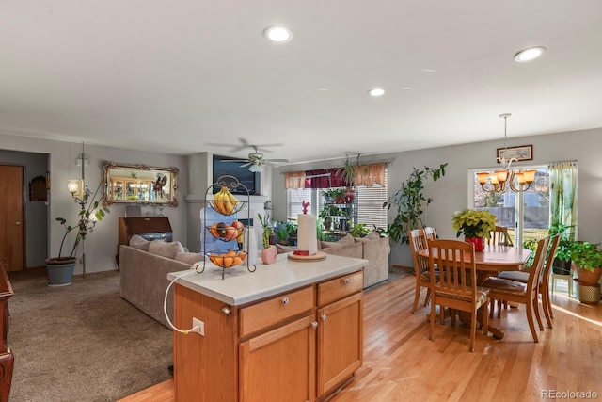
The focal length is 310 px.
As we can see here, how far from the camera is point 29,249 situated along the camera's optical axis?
19.6 ft

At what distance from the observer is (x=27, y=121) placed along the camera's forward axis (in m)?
4.11

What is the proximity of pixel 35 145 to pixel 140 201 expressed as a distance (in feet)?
6.18

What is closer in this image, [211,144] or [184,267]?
[184,267]

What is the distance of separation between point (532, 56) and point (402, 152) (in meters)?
4.03

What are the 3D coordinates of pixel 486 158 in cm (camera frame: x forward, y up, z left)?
(521, 71, -313)

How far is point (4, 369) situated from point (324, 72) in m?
2.55

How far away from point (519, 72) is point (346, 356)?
2605mm

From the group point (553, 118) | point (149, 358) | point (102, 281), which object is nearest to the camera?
point (149, 358)

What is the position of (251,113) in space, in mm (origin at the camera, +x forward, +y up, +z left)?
(3664, 1036, 585)

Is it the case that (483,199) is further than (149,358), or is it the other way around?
(483,199)

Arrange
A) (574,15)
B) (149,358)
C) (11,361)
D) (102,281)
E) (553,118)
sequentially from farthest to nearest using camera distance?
(102,281) > (553,118) > (149,358) > (574,15) > (11,361)

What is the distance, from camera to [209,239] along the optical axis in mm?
3744

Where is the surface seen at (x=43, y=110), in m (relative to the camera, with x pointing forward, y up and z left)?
(3.59, 1.05, 2.98)

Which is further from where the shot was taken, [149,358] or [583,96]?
[583,96]

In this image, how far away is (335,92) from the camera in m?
2.99

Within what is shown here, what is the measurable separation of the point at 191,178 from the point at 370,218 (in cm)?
409

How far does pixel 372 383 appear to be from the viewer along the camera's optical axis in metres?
2.24

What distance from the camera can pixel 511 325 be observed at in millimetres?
3283

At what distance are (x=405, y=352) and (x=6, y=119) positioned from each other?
5.42 meters

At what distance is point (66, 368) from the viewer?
242 centimetres

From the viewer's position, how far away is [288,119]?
392 centimetres

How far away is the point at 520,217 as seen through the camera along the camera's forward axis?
16.4 feet
